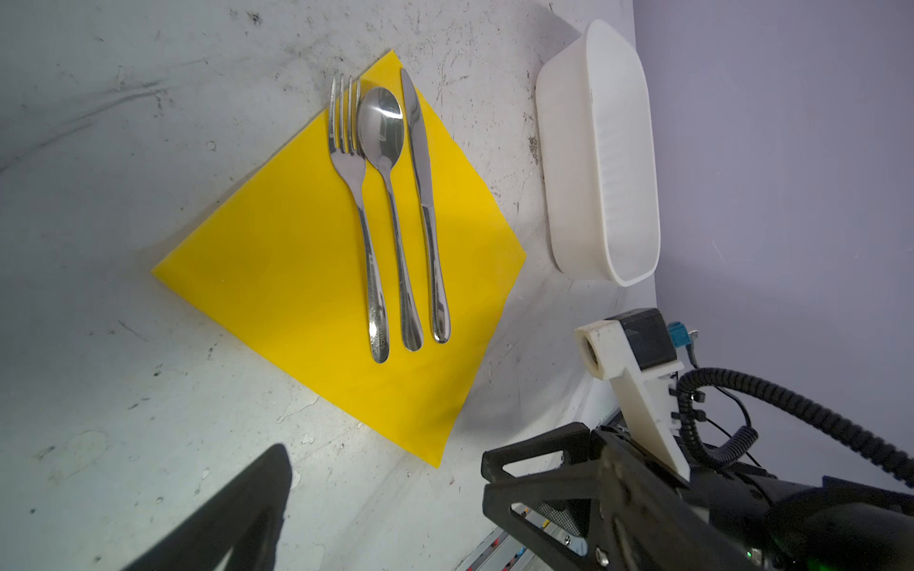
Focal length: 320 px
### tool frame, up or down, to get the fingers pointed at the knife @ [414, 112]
up

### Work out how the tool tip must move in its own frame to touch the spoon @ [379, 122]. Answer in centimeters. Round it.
left: 4 / up: 8 / forward: 18

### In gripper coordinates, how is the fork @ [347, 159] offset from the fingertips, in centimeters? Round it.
left: 6 / up: 6 / forward: 15

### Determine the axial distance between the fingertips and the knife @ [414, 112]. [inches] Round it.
8

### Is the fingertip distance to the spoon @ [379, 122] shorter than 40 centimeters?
yep

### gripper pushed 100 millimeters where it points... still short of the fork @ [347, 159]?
yep

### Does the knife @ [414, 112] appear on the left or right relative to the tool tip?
left

